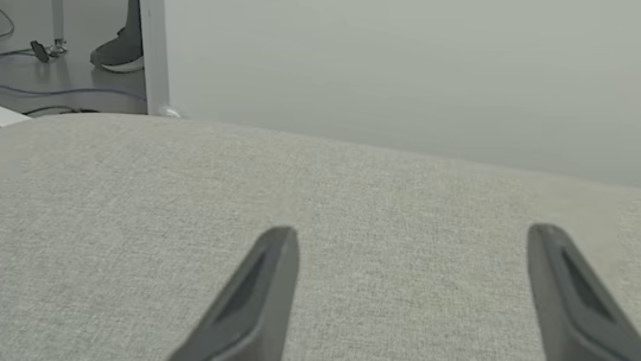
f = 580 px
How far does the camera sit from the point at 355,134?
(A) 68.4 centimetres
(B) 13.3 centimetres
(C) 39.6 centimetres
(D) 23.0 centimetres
(A)
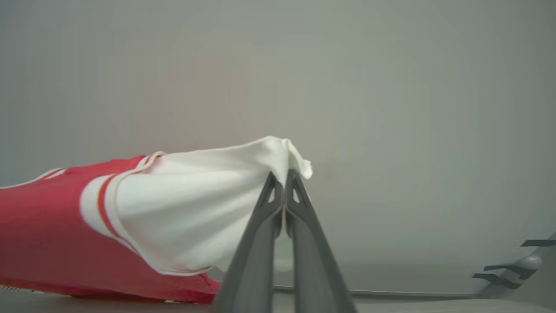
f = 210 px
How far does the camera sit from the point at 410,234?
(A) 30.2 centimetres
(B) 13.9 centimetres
(A)
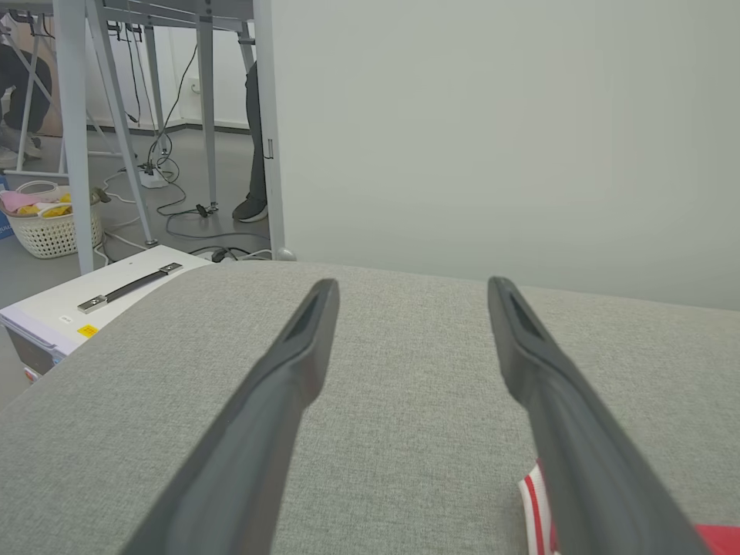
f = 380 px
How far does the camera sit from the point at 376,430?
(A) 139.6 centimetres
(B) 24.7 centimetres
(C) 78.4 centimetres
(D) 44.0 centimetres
(B)
